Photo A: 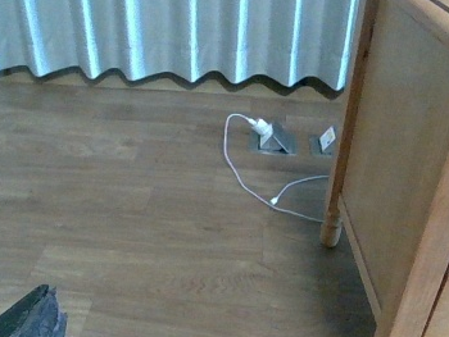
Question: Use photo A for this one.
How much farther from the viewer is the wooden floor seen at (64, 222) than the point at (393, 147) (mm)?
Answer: about 411 mm

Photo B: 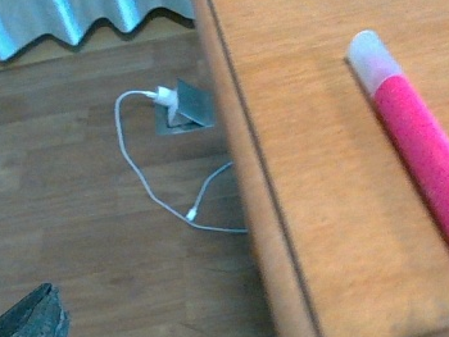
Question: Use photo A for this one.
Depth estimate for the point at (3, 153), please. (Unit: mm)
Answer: about 1259 mm

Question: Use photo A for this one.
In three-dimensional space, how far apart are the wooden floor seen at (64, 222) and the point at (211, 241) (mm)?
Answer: about 303 mm

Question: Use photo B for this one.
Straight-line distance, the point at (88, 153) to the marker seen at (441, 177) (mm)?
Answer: about 926 mm

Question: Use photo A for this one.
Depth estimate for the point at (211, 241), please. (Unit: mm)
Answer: about 990 mm

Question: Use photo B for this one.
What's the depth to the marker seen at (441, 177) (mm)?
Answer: about 170 mm

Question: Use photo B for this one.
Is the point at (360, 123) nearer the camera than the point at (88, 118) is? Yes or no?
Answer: yes

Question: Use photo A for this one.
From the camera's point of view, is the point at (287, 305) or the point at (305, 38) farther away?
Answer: the point at (305, 38)

